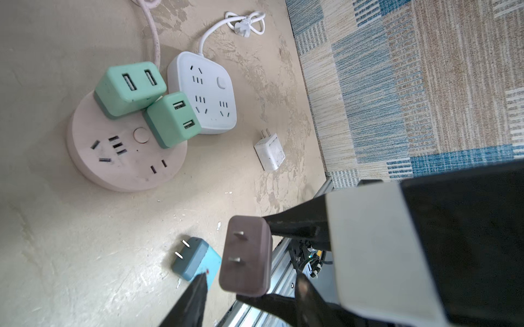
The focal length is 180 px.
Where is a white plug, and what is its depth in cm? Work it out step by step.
Position in the image: (268, 148)
Endpoints: (257, 155), (281, 145)
Apparent span = √((281 - 257)² + (155 - 145)²) = 26 px
True span ≈ 5.5 cm
Depth = focal length · true span / apparent span = 180 · 5.5 / 26 = 38.1 cm
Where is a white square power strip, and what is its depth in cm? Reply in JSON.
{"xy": [197, 76], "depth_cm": 24.6}
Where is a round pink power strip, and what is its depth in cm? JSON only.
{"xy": [117, 154], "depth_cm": 16.4}
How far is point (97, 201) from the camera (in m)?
0.17
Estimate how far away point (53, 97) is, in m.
0.16
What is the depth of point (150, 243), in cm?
20.0
